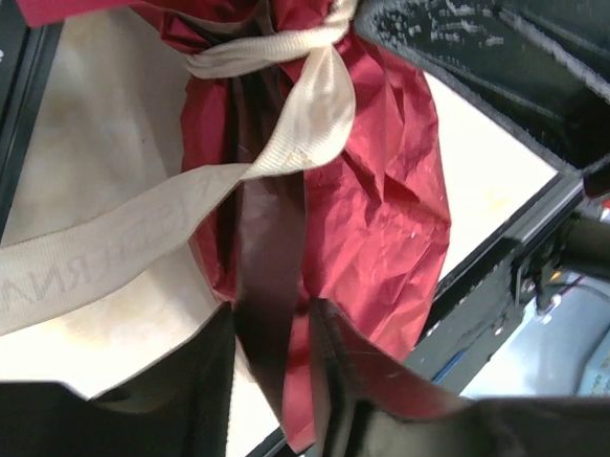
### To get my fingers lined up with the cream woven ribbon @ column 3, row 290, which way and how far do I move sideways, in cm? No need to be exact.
9 centimeters to the left

